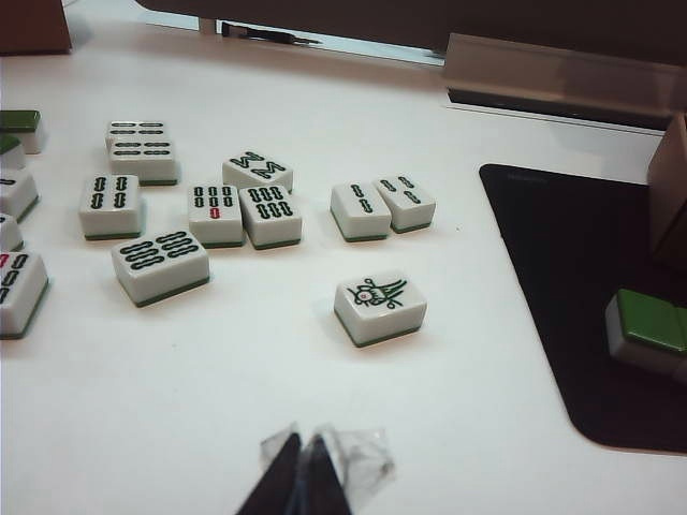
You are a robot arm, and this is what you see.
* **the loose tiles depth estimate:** 27 cm
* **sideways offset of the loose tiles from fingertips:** right 2 cm
